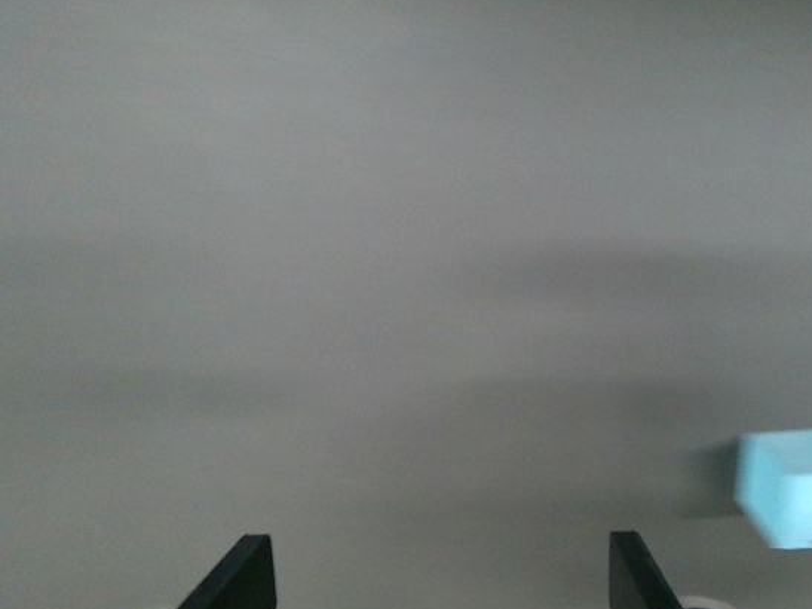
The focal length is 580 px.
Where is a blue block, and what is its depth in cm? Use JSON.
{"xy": [809, 487], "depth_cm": 37.1}
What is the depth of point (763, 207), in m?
0.370
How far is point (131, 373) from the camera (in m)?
0.400
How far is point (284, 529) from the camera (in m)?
0.444
